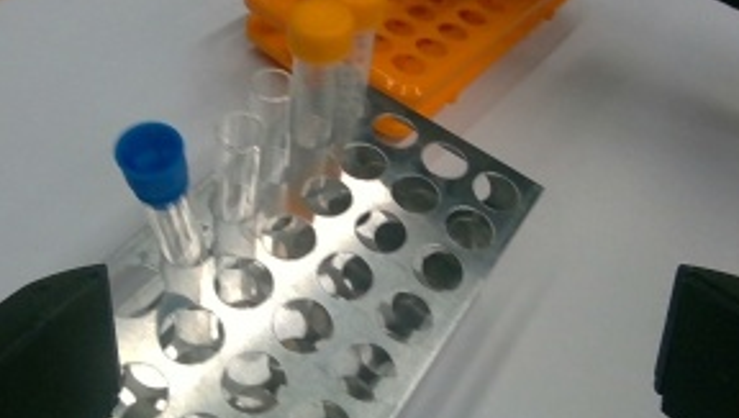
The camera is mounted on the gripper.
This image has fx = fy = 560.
How far is the steel rack @ (332, 324) from where the picture was taken? No need to be exact. -> 17 cm
From where this photo was taken, how far away is point (622, 350)? No need to be exact. -> 28 cm
i need the depth for point (332, 391)
No need to be exact. -> 16 cm
Distance between point (88, 155) and the steel rack @ (332, 324) please
No need to be exact. -> 18 cm
